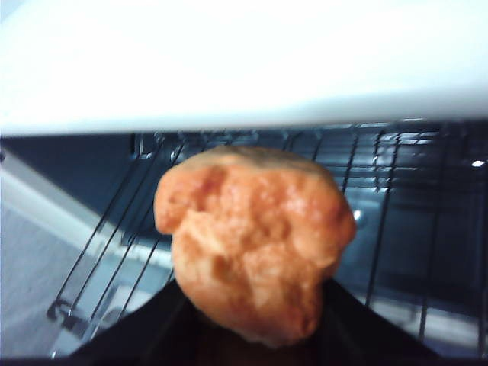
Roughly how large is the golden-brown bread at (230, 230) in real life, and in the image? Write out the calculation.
Actual size ≈ 4.5 cm
Endpoints: (154, 199), (333, 273)
Apparent size = √((333 - 154)² + (273 - 199)²) = 194 px
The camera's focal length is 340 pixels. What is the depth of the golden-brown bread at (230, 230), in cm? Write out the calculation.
Depth = focal length × actual size / apparent size = 340 × 4.5 / 194 = 7.9 cm
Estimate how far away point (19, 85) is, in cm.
13.8
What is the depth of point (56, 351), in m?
0.321
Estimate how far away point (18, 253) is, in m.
0.444
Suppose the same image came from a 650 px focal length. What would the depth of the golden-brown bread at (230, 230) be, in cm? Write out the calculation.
Depth = focal length × actual size / apparent size = 650 × 4.5 / 194 = 15.1 cm
